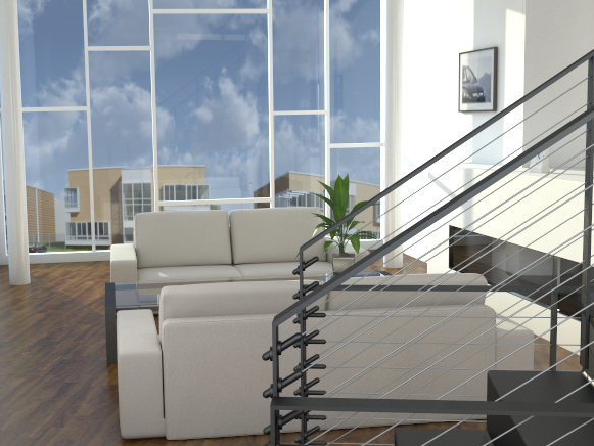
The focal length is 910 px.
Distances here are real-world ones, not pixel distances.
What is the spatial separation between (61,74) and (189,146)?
122cm

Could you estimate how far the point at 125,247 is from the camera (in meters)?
5.93

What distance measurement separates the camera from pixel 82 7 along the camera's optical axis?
24.2 ft

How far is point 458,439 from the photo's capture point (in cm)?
243

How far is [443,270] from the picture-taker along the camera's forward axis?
6.19 meters

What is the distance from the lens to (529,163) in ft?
18.7

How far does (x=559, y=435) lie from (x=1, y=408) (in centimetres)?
249

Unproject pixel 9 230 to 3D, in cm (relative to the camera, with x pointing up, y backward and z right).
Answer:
(-6, -643, -208)

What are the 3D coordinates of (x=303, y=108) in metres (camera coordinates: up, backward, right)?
(0.99, -7.88, 0.05)

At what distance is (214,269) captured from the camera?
5.69 meters

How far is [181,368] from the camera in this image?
330cm

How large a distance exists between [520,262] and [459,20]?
2.18 m

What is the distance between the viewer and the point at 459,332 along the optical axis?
3.52m

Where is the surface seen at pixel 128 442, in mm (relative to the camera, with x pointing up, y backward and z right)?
(-812, -3312, -624)

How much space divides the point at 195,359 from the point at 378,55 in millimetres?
5185

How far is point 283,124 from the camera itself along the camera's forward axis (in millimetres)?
7859

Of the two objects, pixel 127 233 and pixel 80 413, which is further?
pixel 127 233

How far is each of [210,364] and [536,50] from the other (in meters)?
3.30

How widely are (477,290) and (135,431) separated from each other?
146 cm

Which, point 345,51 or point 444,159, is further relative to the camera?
point 345,51

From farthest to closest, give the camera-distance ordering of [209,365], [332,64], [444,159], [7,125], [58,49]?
[332,64], [58,49], [444,159], [7,125], [209,365]

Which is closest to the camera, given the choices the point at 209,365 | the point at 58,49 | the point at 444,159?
the point at 209,365

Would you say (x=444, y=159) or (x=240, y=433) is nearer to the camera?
(x=240, y=433)
